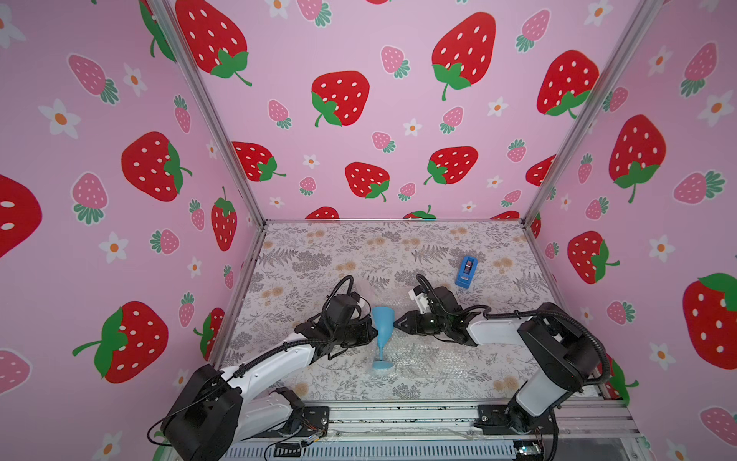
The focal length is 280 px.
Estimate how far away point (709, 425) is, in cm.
58.1
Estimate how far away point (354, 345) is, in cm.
76.3
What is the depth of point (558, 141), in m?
1.00
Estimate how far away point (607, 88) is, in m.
0.83
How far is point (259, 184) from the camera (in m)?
1.12
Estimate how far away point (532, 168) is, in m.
1.08
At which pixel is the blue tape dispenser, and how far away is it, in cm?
(467, 268), 102.6 cm
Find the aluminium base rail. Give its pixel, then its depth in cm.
(356, 430), 74.5 cm
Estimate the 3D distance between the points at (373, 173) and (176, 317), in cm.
79.2
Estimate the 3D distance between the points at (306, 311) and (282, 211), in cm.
49.3
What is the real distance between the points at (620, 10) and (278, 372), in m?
1.18
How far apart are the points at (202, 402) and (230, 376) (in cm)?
7.7
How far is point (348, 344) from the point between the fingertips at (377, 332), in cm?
13.2
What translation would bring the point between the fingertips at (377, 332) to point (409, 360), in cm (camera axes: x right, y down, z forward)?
9.6, 9.3, 1.8
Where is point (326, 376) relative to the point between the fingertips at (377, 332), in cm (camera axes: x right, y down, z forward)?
-15.2, 13.1, -0.6
